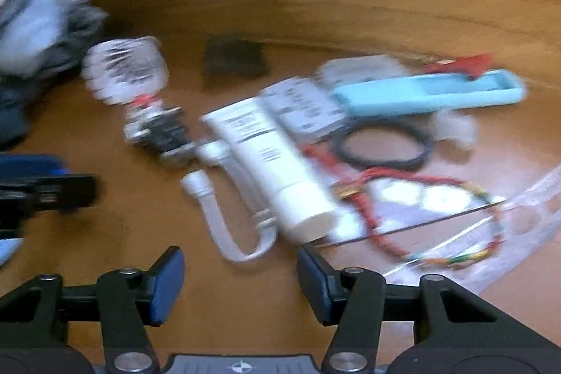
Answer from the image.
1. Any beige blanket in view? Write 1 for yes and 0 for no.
0
